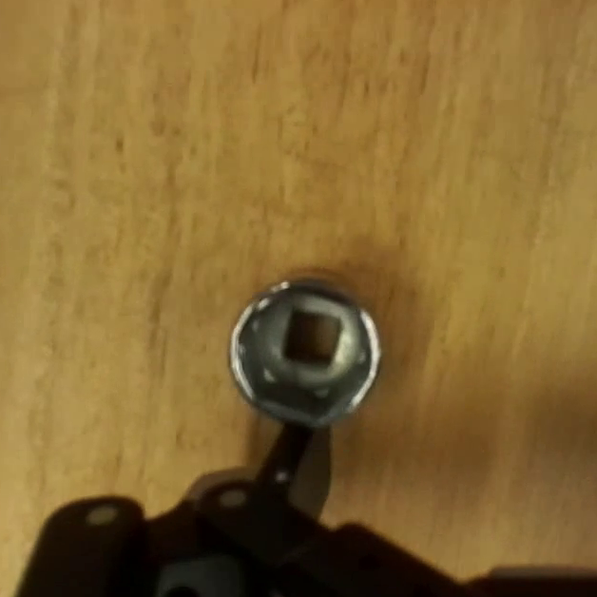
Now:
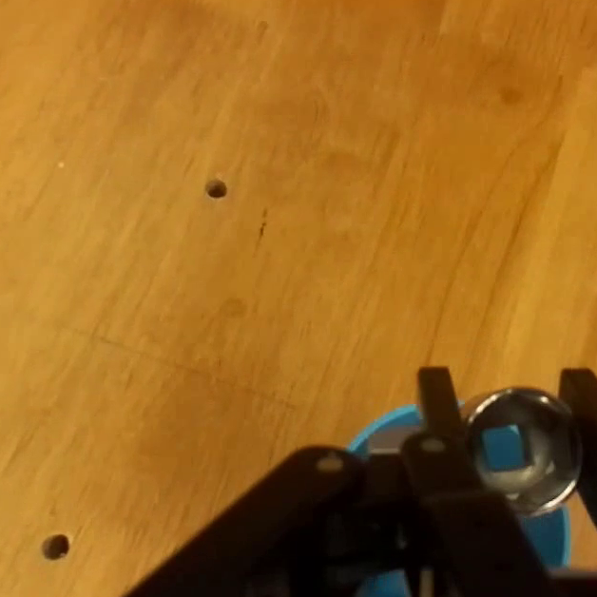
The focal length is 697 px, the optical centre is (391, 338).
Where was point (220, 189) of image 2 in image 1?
out of view
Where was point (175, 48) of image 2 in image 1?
out of view
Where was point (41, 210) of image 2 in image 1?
out of view
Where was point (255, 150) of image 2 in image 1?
out of view
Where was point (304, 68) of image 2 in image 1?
out of view
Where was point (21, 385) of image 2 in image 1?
out of view
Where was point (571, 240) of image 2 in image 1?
out of view
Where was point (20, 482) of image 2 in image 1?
out of view
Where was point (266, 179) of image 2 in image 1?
out of view
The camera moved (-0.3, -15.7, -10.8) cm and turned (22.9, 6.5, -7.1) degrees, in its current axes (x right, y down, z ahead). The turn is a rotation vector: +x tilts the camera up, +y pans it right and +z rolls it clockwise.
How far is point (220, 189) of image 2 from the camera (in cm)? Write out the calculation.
Same point in image 1: out of view, so can't triangulate
Depth ≈ 30.0 cm
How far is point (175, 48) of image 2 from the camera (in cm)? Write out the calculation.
Same point in image 1: out of view, so can't triangulate
Depth ≈ 31.1 cm
